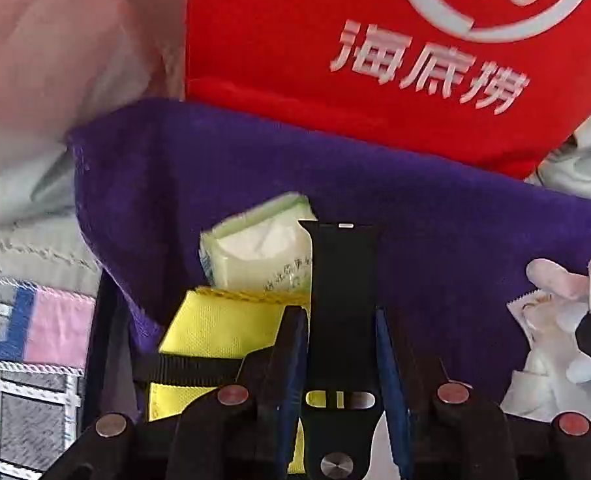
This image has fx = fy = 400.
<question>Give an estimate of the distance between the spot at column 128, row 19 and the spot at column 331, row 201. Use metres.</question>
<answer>~0.138m</answer>
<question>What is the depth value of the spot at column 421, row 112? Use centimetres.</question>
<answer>~18.6cm</answer>
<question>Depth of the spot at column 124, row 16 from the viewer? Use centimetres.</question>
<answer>~15.0cm</answer>
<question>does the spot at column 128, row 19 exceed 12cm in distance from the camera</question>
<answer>yes</answer>
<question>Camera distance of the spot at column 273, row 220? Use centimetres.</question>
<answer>~17.7cm</answer>
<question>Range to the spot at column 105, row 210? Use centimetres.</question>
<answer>~14.8cm</answer>
